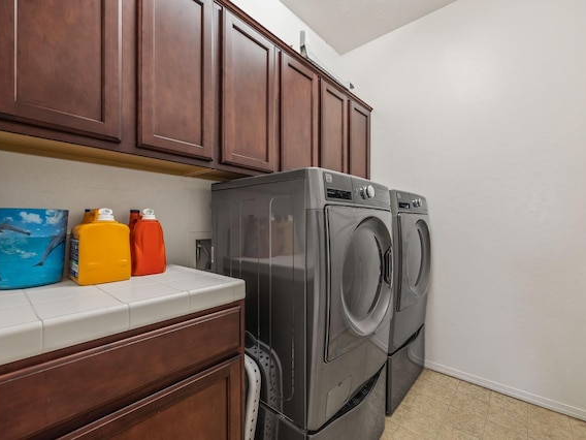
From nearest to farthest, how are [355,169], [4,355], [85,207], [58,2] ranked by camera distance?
[4,355], [58,2], [85,207], [355,169]

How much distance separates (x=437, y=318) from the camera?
7.23 feet

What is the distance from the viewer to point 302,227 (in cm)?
110

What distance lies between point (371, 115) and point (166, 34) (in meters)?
2.03

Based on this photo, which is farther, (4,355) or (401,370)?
(401,370)

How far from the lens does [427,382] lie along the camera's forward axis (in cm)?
205

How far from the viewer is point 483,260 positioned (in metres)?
2.01

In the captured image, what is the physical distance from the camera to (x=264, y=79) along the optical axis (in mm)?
1574

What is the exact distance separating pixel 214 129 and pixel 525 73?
2.21 metres

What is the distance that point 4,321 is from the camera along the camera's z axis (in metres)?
0.64

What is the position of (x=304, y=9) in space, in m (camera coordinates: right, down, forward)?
(0.11, -1.81, 2.29)

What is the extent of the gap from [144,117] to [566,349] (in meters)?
2.80

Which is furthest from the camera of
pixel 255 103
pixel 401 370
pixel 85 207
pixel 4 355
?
pixel 401 370

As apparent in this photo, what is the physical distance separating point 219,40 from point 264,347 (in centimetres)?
153

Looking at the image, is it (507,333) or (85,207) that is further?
(507,333)

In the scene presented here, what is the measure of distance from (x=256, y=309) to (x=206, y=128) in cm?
92

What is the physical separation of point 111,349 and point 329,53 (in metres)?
3.02

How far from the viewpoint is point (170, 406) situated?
848 mm

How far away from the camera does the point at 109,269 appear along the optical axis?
1.07 m

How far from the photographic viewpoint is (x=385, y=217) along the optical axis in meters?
1.43

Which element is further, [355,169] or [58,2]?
[355,169]

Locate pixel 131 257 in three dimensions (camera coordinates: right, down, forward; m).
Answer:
(-0.72, 0.17, 1.22)

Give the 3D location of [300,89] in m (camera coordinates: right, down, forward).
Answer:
(0.06, -0.90, 1.83)
